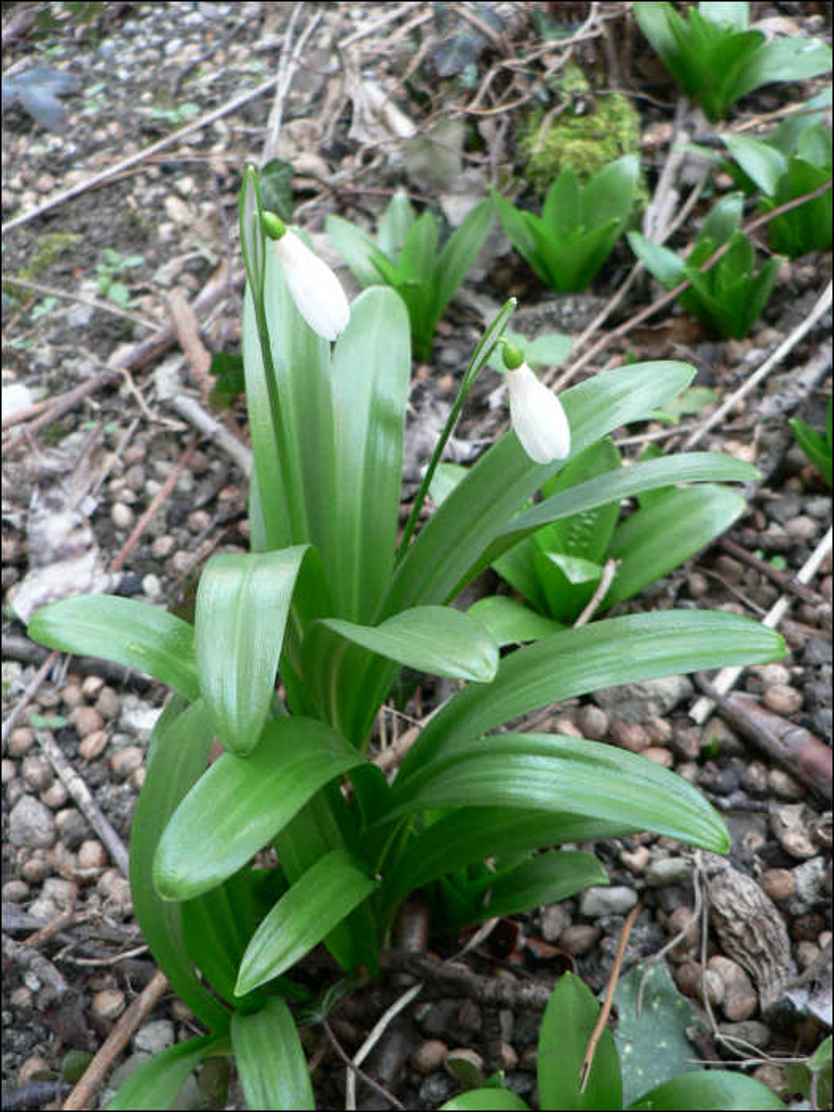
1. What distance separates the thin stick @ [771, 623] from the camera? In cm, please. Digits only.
40.2
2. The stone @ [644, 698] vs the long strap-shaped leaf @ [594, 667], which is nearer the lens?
long strap-shaped leaf
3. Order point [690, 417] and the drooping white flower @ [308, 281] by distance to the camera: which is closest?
drooping white flower @ [308, 281]
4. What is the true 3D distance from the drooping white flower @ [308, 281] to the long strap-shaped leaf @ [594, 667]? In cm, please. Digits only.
10.7
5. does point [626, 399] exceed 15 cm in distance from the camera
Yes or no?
Yes
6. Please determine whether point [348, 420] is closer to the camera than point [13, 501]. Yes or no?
Yes
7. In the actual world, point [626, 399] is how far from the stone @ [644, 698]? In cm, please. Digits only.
12.2
